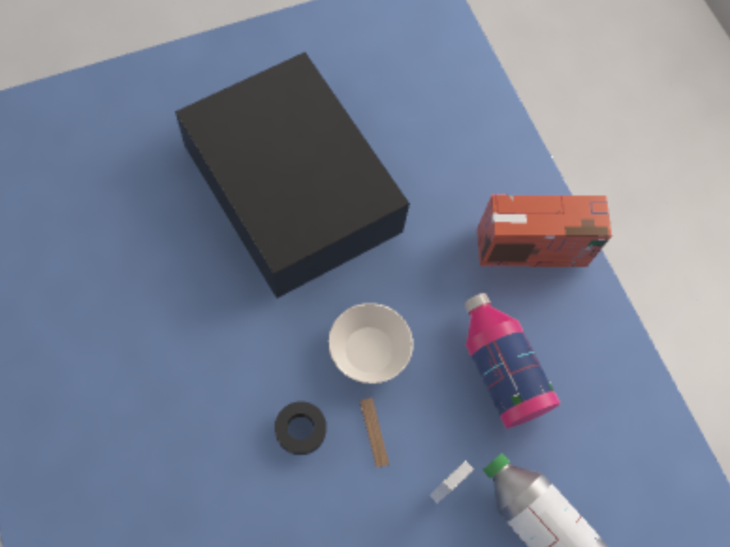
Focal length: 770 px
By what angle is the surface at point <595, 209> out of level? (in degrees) 0°
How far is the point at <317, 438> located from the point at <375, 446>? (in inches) 2.8in
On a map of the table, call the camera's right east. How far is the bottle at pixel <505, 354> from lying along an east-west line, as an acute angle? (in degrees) 67°
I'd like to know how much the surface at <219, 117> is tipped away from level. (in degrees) 0°
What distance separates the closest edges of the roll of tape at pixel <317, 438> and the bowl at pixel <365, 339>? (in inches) 2.0in
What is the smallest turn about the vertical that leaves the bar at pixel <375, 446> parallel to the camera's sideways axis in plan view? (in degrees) 76°
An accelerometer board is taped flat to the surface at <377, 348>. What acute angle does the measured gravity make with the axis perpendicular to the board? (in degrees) 0°
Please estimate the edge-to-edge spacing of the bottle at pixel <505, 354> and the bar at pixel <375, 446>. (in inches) 5.1in
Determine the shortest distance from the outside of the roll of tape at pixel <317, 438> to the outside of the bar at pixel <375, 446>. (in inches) 1.8in
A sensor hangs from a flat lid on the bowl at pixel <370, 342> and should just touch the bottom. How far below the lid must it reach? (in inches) 1.1in
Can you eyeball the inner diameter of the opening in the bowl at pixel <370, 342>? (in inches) 3.9in
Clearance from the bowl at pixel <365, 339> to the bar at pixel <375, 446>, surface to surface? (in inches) 0.9in
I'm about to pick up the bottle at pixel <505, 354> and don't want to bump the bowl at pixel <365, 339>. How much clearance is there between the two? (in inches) 2.5in
